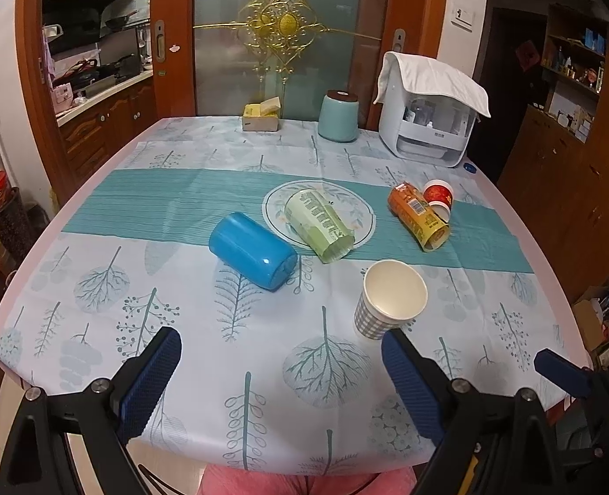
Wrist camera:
Pixel 453,137 sits 79.3 cm from the camera.
In this image, the depth of pixel 109,403 is roughly 6.1 cm.
Comparing pixel 432,426 and pixel 335,442, the smaller distance from the camera belongs to pixel 432,426.
